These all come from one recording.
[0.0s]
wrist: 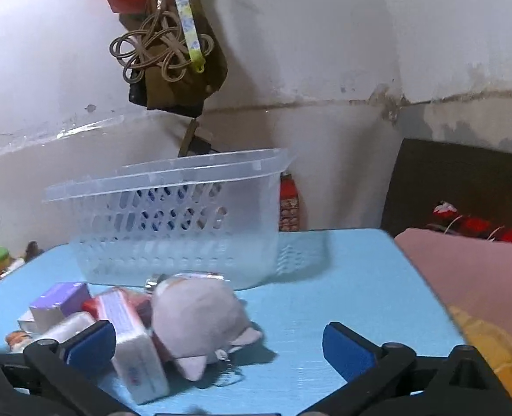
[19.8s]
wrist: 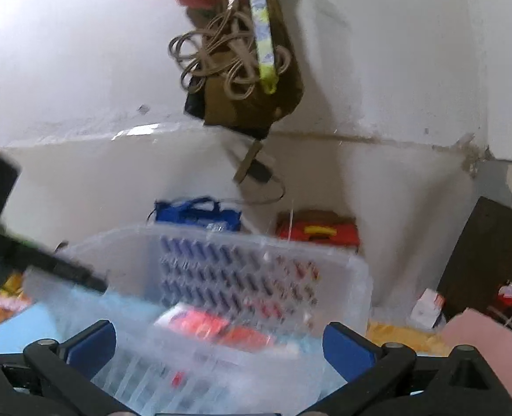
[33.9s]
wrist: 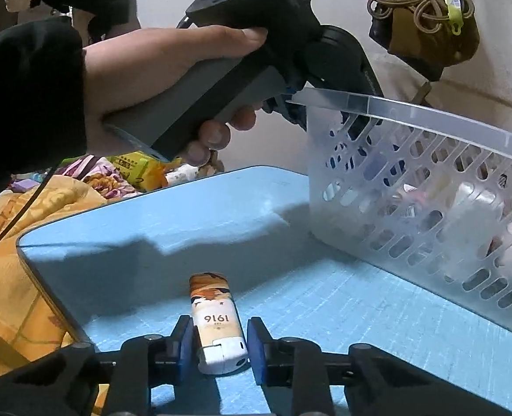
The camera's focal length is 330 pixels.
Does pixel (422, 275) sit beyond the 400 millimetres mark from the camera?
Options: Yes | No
No
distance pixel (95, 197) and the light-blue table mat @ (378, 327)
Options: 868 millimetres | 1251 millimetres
868 millimetres
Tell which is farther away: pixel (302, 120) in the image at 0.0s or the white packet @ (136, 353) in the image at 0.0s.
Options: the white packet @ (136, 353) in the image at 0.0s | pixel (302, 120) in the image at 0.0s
pixel (302, 120) in the image at 0.0s
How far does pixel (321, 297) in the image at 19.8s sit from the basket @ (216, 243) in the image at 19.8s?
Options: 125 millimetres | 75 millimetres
125 millimetres
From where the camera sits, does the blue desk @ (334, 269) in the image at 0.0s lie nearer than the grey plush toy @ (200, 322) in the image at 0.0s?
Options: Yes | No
No
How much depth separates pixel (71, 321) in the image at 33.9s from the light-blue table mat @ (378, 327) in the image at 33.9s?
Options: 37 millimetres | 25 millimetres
25 millimetres
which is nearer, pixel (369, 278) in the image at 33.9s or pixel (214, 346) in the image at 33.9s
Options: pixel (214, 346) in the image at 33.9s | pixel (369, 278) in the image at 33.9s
pixel (214, 346) in the image at 33.9s
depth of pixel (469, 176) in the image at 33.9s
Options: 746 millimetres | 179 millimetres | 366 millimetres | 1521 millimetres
179 millimetres
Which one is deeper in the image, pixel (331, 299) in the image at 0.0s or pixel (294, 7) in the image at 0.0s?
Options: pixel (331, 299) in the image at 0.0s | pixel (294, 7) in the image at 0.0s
pixel (294, 7) in the image at 0.0s
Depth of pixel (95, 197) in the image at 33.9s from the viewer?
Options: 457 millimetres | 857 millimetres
857 millimetres
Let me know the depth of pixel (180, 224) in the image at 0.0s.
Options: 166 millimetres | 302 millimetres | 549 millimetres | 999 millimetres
302 millimetres
